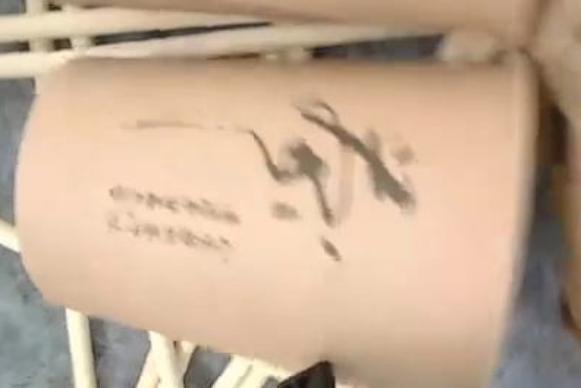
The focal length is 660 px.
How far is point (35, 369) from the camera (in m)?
0.191
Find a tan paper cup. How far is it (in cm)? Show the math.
Position in the image: (294, 216)
Edges: (20, 238), (522, 242)
Apparent size = √((522 - 20)² + (242 - 238)²) = 502 px
Physical size ≈ 8.8 cm
Depth = focal length × physical size / apparent size = 660 × 8.8 / 502 = 11.6 cm
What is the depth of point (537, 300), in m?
0.192
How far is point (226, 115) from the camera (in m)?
0.113
